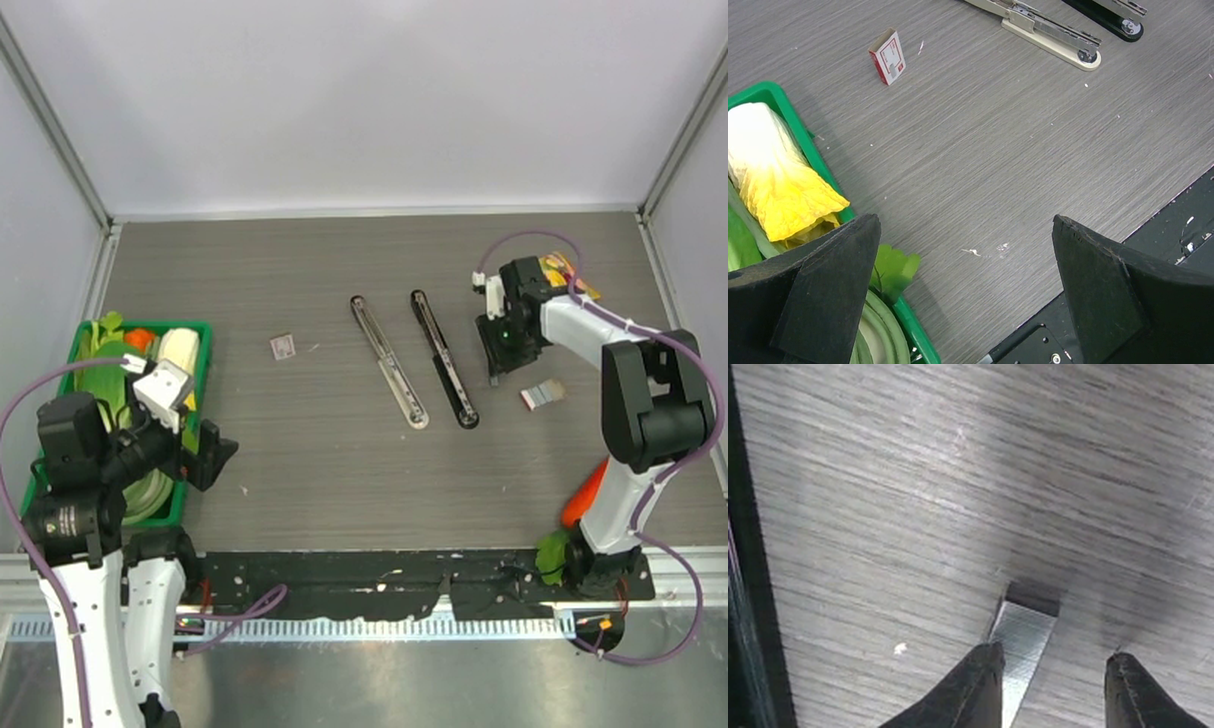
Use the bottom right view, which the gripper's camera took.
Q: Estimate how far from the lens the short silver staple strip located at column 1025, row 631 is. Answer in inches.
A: 6.0 in
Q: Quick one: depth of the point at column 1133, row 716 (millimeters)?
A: 98 mm
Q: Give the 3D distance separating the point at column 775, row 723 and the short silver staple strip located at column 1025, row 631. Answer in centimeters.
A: 7.0 cm
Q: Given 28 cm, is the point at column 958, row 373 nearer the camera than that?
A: yep
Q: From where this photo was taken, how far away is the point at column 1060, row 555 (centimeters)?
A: 14.6 cm
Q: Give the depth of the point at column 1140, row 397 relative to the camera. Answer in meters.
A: 0.128 m
